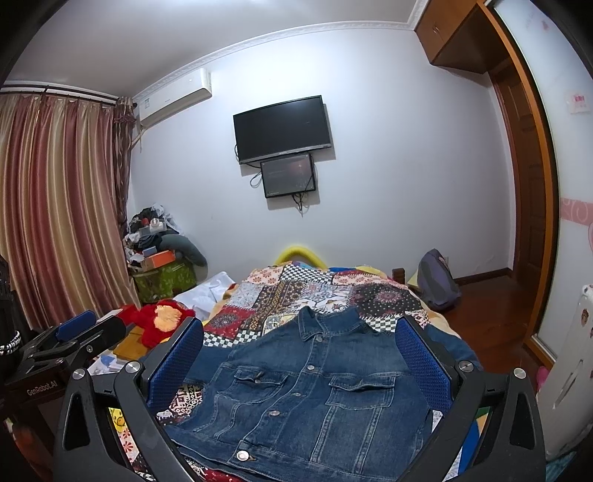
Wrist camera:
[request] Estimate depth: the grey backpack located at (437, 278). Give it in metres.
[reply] 1.48 metres
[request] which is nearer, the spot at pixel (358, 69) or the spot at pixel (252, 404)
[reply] the spot at pixel (252, 404)
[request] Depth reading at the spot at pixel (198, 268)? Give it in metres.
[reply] 2.01 metres
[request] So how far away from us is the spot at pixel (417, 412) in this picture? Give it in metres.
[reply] 0.26 metres
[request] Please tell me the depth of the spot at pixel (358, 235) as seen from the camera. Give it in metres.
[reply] 1.74 metres
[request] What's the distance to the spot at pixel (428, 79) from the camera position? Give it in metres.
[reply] 1.30 metres
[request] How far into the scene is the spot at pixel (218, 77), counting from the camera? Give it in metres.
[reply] 1.54 metres
